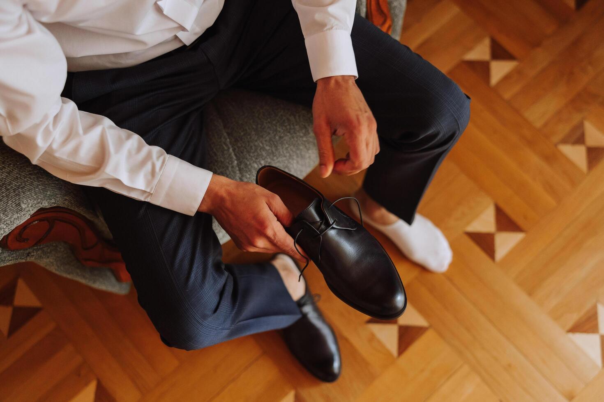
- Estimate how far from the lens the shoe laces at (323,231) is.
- 82.2 centimeters
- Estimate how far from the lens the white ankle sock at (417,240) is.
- 110.0 centimeters
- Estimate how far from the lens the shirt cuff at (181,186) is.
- 79.5 centimeters
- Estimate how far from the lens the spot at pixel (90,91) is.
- 82.3 centimeters
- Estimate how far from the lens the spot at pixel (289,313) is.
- 99.8 centimeters
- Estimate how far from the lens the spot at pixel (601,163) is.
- 118.4 centimeters
